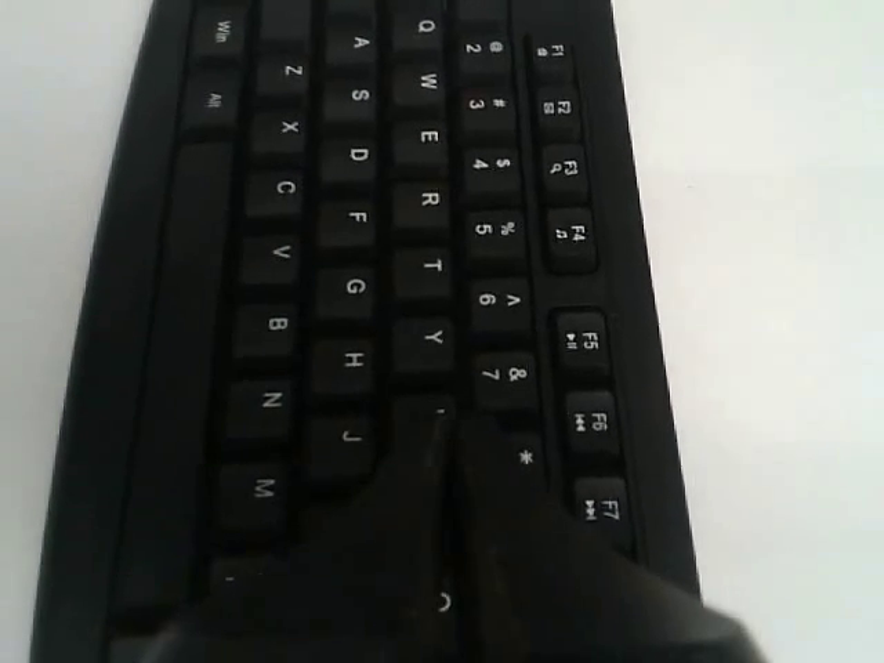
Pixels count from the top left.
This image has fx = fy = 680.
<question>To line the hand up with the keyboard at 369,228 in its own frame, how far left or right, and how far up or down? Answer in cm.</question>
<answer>Left: 1.9 cm / up: 3.1 cm.</answer>
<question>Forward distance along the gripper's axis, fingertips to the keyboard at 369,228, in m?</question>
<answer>Roughly 0.067 m.</answer>
